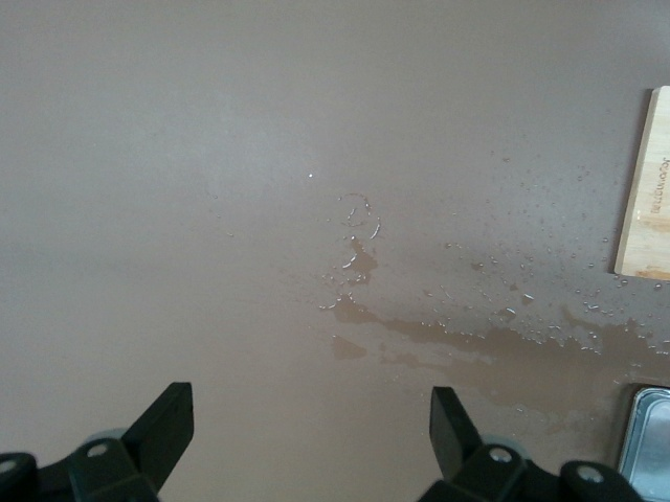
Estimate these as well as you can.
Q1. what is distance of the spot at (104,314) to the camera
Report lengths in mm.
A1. 587

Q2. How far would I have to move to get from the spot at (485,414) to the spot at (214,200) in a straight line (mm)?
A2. 488

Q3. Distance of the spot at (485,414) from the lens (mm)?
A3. 578

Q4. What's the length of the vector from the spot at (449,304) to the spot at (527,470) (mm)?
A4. 472

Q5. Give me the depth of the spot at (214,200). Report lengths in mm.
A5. 558

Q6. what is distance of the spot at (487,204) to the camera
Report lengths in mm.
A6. 541

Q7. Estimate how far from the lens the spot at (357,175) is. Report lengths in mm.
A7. 545

